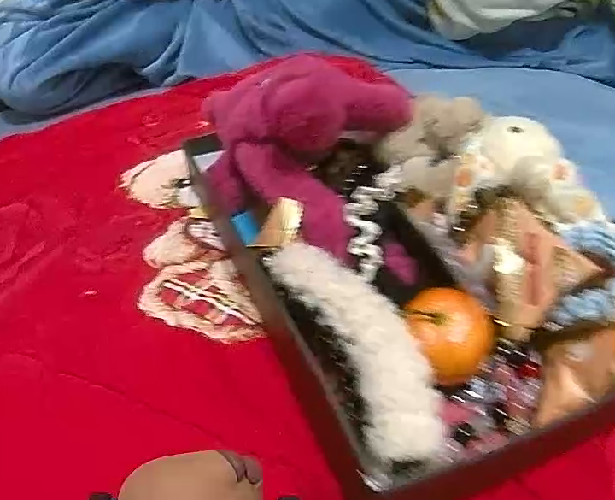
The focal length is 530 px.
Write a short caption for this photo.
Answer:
Box of assorted items on a bed
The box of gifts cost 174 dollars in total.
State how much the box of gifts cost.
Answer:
The box of gifts cost 174 dollars.
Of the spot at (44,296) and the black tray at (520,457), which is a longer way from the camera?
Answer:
The spot at (44,296).
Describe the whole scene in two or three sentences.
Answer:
A dark, open box sits on a red blanket, holding a magenta plush toy, a fluffy white item, an orange fruit and various wrapped or shiny things. Other soft toys in grey and white are piled at its far side. Blue fabric is bunched up in the background, and the picture is a little blurry.
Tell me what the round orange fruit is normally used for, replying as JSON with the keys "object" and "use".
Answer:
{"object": "orange fruit", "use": "eating or making juice"}
